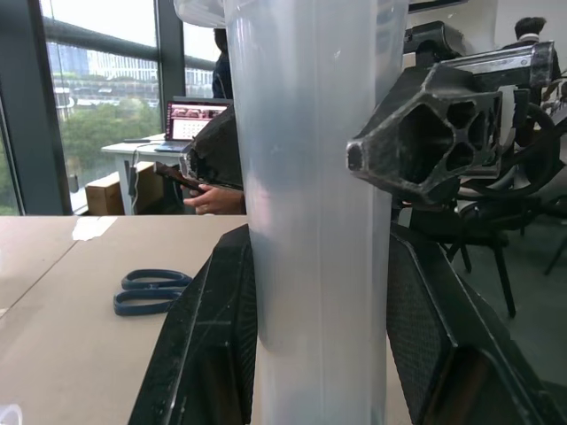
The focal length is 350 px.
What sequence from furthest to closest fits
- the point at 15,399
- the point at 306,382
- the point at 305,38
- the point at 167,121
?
the point at 167,121
the point at 15,399
the point at 306,382
the point at 305,38

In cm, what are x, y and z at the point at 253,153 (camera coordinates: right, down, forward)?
(-0.6, -1.3, 7.6)

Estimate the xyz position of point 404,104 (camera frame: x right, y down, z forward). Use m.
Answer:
(0.022, -0.020, 0.064)

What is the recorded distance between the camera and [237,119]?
0.258ft

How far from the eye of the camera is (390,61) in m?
0.07

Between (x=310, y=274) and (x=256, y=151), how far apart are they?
2.9 cm

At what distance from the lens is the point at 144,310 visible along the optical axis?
1.148 feet

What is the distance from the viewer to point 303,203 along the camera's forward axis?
0.07m

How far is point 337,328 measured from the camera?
0.08 metres

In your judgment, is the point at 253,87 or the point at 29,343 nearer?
the point at 253,87

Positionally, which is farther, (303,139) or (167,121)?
(167,121)

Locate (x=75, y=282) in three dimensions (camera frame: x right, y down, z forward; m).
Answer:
(-0.242, 0.082, 0.402)

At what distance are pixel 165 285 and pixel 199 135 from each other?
33.5 cm

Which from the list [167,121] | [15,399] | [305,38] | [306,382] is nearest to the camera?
[305,38]

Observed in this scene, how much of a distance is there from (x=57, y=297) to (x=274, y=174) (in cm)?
40.0

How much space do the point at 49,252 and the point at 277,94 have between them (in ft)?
1.70

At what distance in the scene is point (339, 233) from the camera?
2.84 inches

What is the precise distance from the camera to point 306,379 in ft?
0.28

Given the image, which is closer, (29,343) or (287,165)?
(287,165)

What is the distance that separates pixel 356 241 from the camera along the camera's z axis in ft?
0.24

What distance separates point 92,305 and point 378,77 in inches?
15.34

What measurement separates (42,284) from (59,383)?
0.17m

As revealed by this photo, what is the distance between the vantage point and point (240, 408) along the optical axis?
0.214 feet
